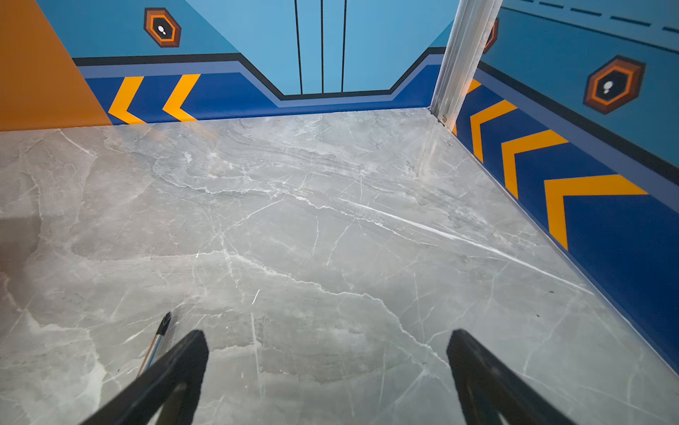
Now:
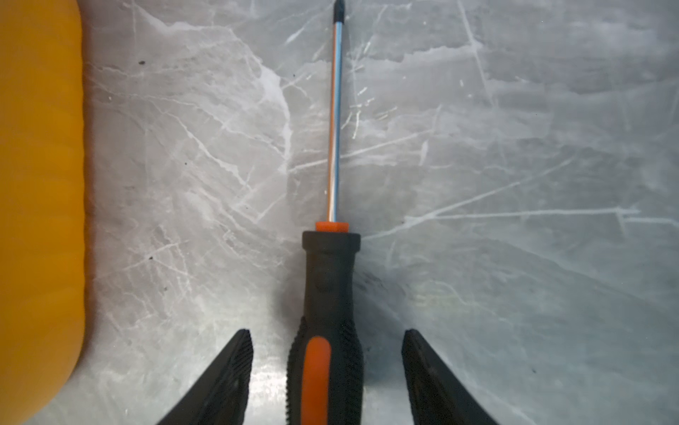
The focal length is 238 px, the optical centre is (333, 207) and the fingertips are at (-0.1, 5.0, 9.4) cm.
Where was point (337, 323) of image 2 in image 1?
out of view
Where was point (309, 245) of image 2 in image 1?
out of view
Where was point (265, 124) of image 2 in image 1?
[71, 420]
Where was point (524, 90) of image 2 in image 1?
[284, 380]
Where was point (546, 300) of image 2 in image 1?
out of view
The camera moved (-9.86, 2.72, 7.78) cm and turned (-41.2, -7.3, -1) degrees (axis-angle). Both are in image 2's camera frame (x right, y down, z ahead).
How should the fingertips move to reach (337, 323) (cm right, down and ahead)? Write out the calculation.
Match in image 1: out of view, so can't triangulate
Depth by eye: about 9.3 cm
Right of the camera: about 0.2 cm
Down from the camera: about 4.3 cm
Offset = (right, down, depth) - fingertips = (0.2, 4.3, 9.3) - (-0.1, 5.0, 9.4) = (0.3, -0.7, -0.1) cm
Between the fingers? yes
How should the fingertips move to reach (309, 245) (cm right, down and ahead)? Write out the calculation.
Match in image 1: out of view, so can't triangulate
Depth by eye: about 9.6 cm
Right of the camera = (x - centre x) * depth / focal length = (309 - 333) * 9.6 / 238 = -1.0 cm
Down from the camera = (y - centre y) * depth / focal length = (245 - 207) * 9.6 / 238 = 1.5 cm
Offset = (right, down, depth) - fingertips = (-1.0, 1.5, 9.6) - (-0.1, 5.0, 9.4) = (-0.9, -3.5, 0.2) cm
Between the fingers? no
